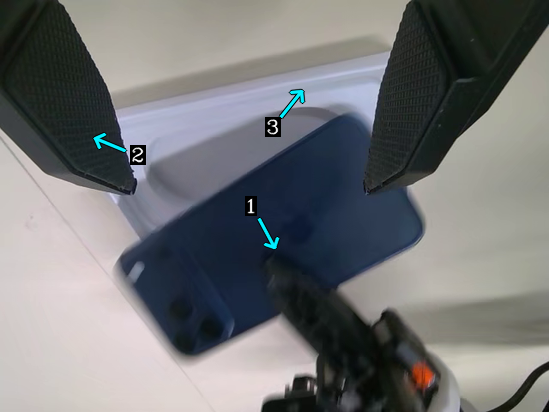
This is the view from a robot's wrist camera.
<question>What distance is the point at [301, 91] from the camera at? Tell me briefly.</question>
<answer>Estimated at 171mm.</answer>
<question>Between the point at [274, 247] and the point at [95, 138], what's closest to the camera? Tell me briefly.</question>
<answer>Should be the point at [95, 138].</answer>
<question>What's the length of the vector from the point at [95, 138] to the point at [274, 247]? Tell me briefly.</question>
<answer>107mm</answer>
